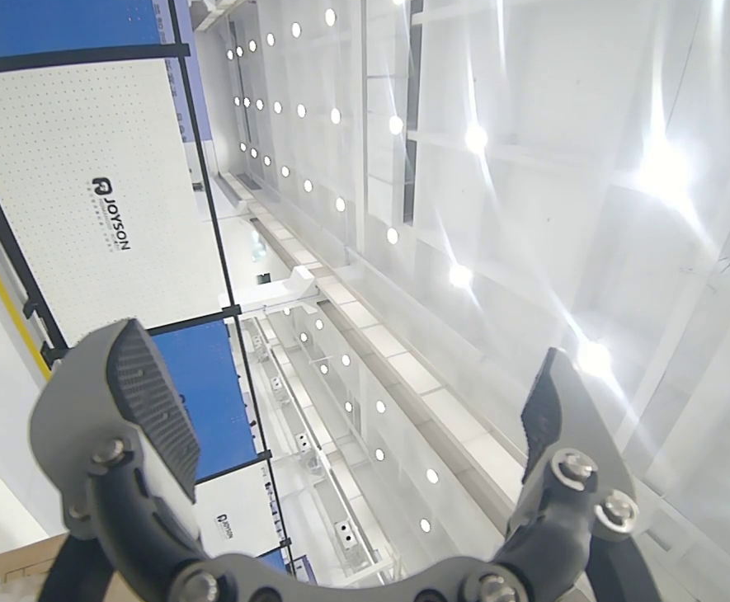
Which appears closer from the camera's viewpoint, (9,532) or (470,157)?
(9,532)

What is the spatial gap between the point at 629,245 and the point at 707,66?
4.850 ft

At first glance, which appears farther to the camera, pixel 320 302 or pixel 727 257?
pixel 320 302

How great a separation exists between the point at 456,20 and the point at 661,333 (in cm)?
388.4

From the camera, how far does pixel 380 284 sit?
6.903 meters

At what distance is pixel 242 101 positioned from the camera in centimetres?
911.5

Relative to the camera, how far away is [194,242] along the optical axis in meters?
2.256

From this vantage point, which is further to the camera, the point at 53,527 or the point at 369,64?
the point at 369,64

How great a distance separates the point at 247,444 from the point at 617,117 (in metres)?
4.181

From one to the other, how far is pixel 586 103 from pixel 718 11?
112.8cm

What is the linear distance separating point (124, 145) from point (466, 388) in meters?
5.027

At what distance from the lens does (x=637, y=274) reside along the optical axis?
3.728 meters

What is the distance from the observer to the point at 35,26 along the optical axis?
5.428 ft

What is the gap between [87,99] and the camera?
182.0 cm

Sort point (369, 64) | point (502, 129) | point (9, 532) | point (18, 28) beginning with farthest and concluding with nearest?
point (369, 64), point (502, 129), point (18, 28), point (9, 532)

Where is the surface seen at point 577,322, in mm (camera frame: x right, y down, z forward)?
(2299, 232, 4352)

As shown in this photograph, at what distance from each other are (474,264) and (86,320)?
4.408m

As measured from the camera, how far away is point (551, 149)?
13.449 feet

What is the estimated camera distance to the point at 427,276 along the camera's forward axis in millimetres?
6081

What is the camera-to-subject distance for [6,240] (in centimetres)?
177.6

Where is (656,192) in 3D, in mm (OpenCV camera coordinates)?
(2458, -918, 3426)

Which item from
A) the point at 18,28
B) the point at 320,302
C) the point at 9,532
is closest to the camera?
the point at 9,532

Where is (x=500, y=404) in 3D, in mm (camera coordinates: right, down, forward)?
(1781, 1365, 5194)
